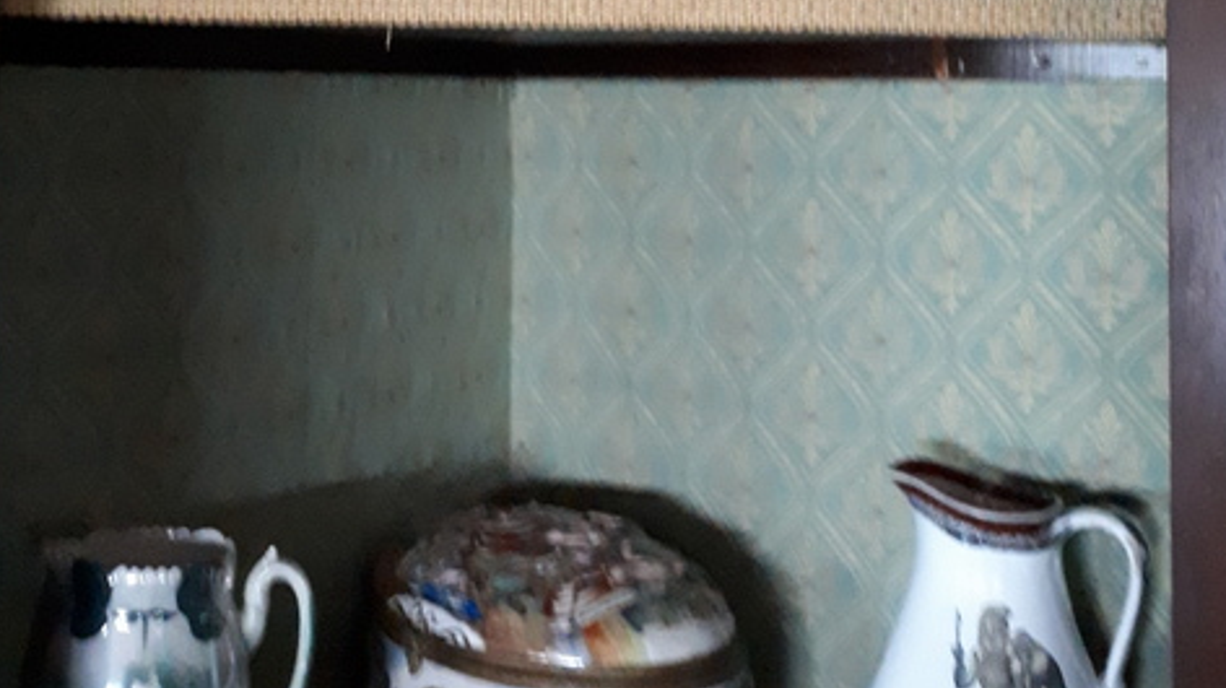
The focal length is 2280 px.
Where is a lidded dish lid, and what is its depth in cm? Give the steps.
Location: (557, 595)
Opposite edges: (380, 575), (733, 619)
Span in the image = √((733 - 380)² + (619 - 575)²) = 356 px
True span ≈ 14.9 cm
Distance from the camera = focal length × true span / span in the image = 2280 × 14.9 / 356 = 95.4 cm
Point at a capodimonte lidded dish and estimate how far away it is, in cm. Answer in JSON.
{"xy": [559, 678], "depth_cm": 91.3}
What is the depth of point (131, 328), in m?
0.997
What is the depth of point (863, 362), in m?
1.047
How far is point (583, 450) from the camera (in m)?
1.140
